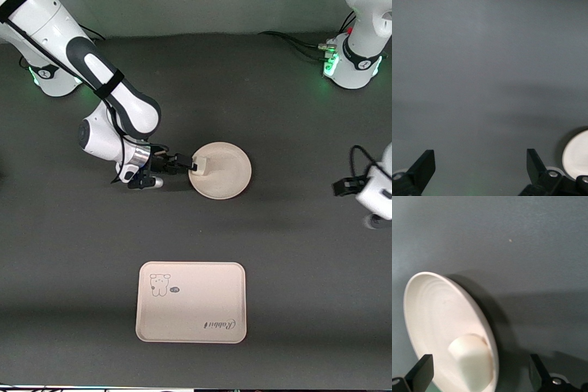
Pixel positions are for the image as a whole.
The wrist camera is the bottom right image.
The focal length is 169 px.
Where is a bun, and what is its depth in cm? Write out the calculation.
Pixel: (472, 363)
Opposite edges: (462, 335), (486, 387)
Size in the image = √((486 − 462)² + (387 − 335)²) = 57 px
Real size ≈ 6.6 cm
Distance from the camera = focal length × real size ÷ size in the image = 169 × 6.6 ÷ 57 = 19.6 cm
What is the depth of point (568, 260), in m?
0.127
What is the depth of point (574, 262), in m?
0.125
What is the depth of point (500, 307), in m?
0.182
